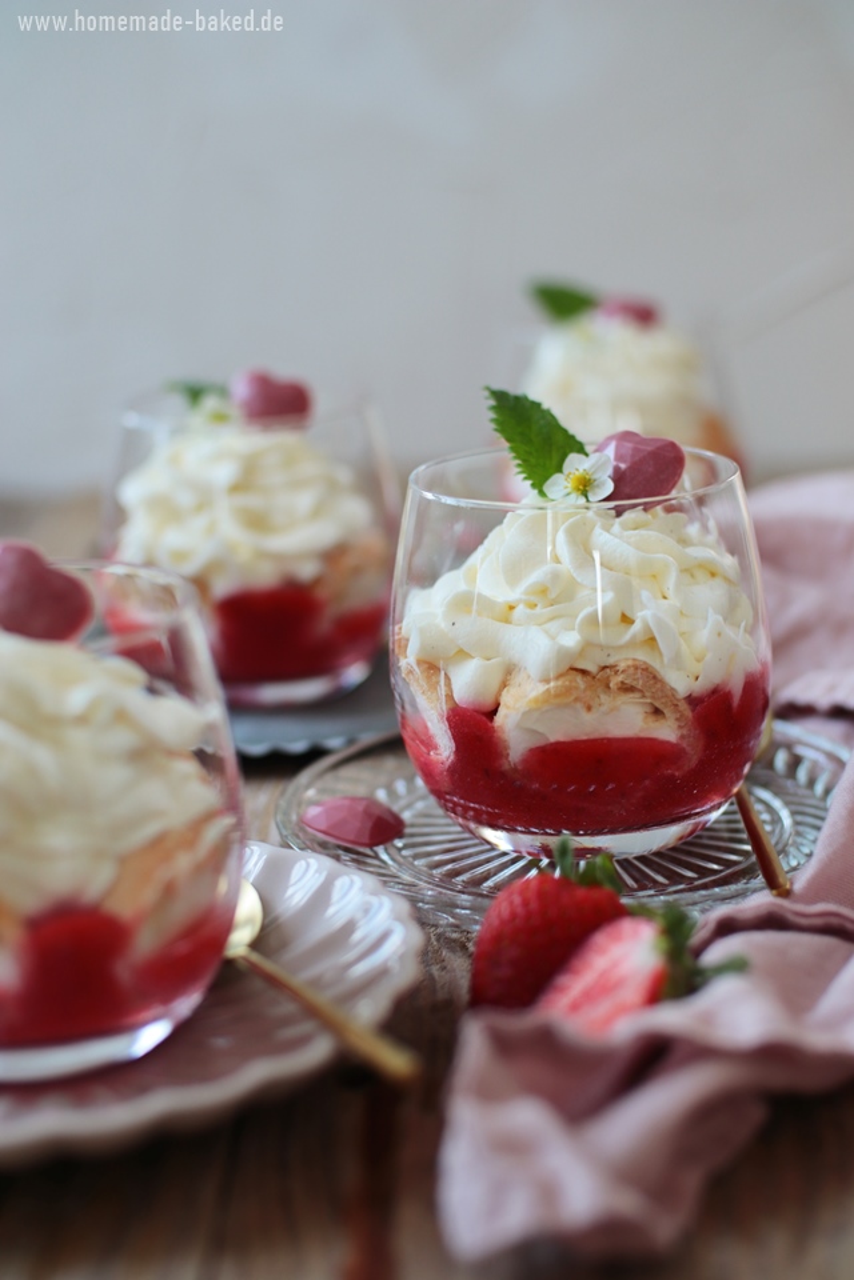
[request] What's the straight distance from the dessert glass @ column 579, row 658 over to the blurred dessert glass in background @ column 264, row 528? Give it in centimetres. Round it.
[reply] approx. 21 centimetres
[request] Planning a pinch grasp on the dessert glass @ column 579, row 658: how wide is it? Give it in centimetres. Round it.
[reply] approx. 10 centimetres
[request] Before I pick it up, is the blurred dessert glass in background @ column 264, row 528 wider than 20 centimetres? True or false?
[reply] false
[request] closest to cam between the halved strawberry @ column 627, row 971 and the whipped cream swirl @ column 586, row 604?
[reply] the halved strawberry
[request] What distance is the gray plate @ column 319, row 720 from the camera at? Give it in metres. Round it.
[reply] approx. 0.63 metres
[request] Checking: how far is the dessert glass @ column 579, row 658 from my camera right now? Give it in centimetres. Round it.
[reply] approx. 46 centimetres
